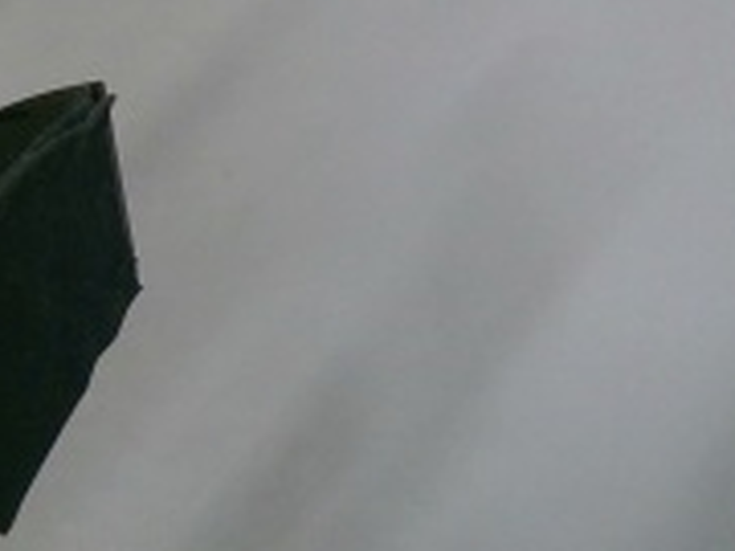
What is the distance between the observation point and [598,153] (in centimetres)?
17.5

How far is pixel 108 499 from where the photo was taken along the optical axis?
160mm

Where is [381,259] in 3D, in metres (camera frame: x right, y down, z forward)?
(0.003, -0.003, 0.170)

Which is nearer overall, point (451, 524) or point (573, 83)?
point (451, 524)

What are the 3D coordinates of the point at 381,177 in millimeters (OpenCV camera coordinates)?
(3, -20, 175)

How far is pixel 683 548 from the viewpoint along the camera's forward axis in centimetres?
15.5

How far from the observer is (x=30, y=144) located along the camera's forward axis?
8.3 centimetres

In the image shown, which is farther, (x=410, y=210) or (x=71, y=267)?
(x=410, y=210)

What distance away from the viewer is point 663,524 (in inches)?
6.16

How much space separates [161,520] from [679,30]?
14.2 centimetres

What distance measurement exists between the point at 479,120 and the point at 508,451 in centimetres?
6.6

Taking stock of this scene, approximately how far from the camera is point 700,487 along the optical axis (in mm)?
158

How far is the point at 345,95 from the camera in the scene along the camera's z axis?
0.593ft

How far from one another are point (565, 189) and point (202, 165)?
0.237 ft

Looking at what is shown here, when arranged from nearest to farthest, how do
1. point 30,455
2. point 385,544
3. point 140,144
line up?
point 30,455 → point 385,544 → point 140,144

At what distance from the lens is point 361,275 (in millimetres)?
169

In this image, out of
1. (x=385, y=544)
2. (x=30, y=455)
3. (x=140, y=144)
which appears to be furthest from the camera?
(x=140, y=144)

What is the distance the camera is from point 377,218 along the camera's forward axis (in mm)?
172

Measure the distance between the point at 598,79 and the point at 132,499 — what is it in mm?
121

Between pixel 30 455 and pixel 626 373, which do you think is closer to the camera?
pixel 30 455

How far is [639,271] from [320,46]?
0.262 feet

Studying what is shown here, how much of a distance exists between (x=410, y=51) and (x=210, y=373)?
0.254ft

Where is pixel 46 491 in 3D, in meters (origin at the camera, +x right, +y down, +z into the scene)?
(-0.056, 0.038, 0.161)
